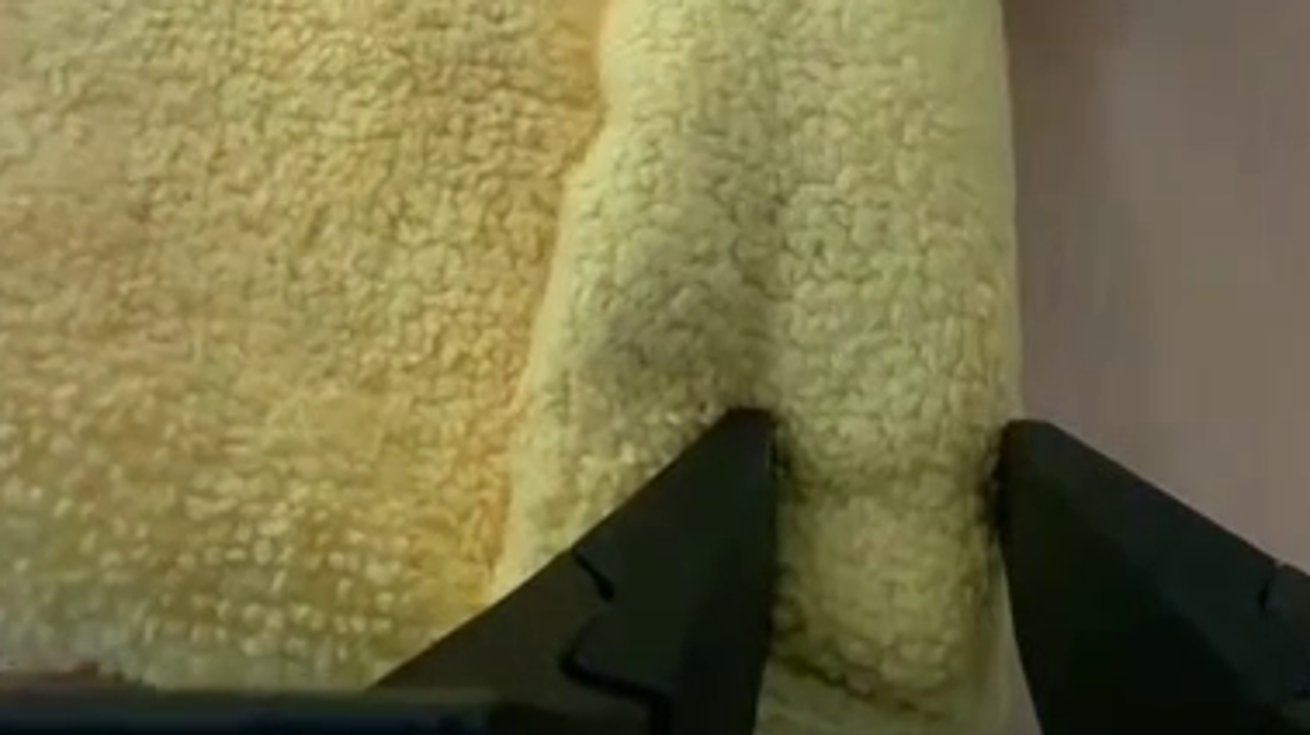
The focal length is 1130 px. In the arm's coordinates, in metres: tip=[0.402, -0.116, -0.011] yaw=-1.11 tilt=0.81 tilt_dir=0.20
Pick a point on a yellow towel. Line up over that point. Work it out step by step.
Yellow towel: at (389, 136)
Going straight down, the gripper lands at: (906, 476)
Error right in the picture ≈ -0.053 m
Error up in the picture ≈ 0.034 m
Picture right, in the arm's axes = (cos(yaw), sin(yaw)) = (cos(-1.11), sin(-1.11)) = (0.445, -0.896)
Picture up, in the arm's axes = (-sin(yaw), cos(yaw)) = (0.896, 0.445)
Move = error right * picture right + error up * picture up = -0.053 * (0.445, -0.896) + 0.034 * (0.896, 0.445) = (0.007, 0.063) m
Goal = tip + move = (0.402, -0.116) + (0.007, 0.063) = (0.409, -0.053) m
Length of the move = sqrt(0.007^2 + 0.063^2) = 0.063 m
Lined up to begin with (within 0.02 m)? 0.063 >= 0.02, so no
